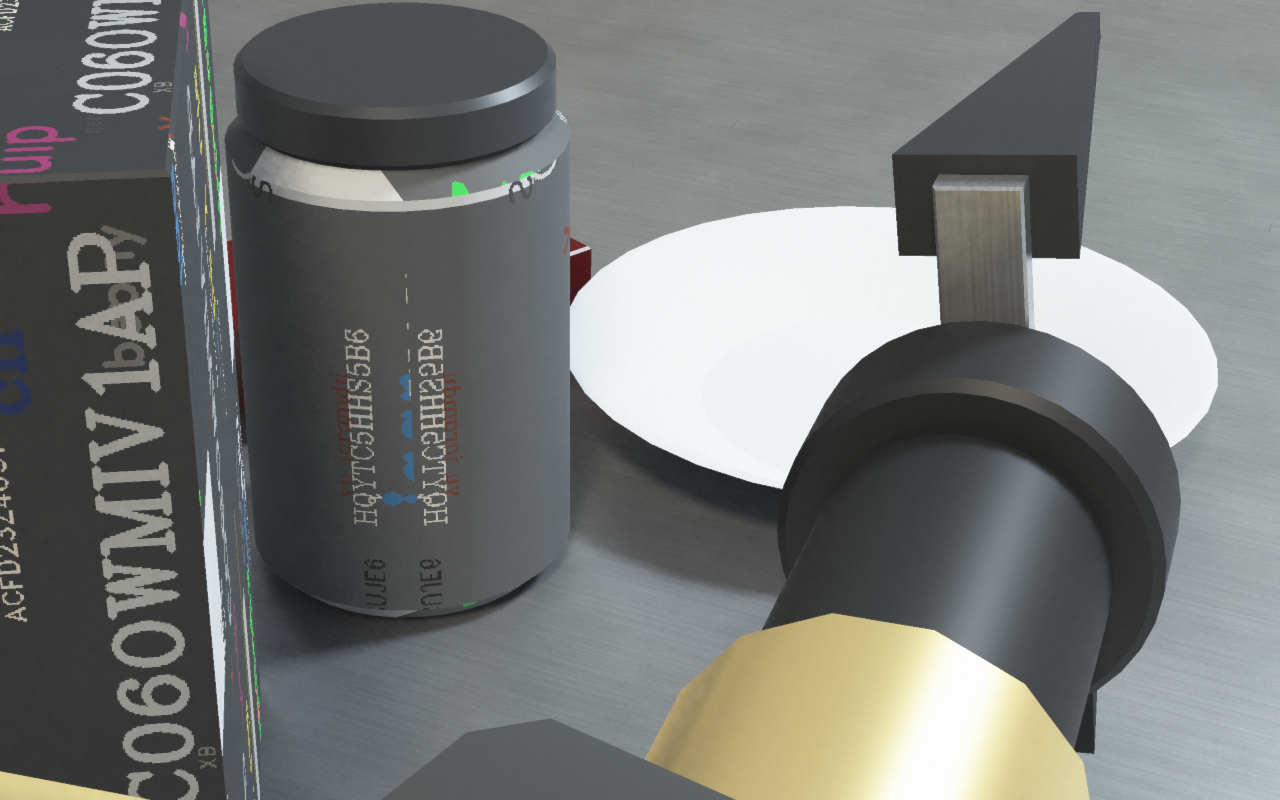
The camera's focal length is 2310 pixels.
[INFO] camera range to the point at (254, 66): 53 centimetres
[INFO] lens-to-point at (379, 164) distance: 51 centimetres
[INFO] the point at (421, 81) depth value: 52 centimetres
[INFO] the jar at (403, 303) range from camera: 52 centimetres
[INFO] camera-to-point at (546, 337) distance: 55 centimetres
